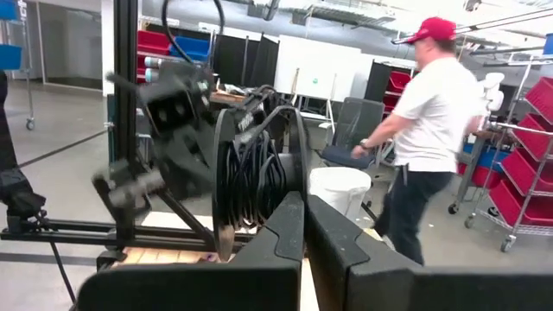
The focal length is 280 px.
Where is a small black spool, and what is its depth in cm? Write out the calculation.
Pixel: (257, 173)
Edges: (215, 182), (308, 185)
Span in the image = sqrt((308 - 215)^2 + (185 - 182)^2) = 93 px
True span ≈ 3.8 cm
Depth = focal length * true span / span in the image = 280 * 3.8 / 93 = 11.4 cm
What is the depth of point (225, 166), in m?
0.12
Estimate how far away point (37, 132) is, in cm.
359.6
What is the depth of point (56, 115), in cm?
451.0
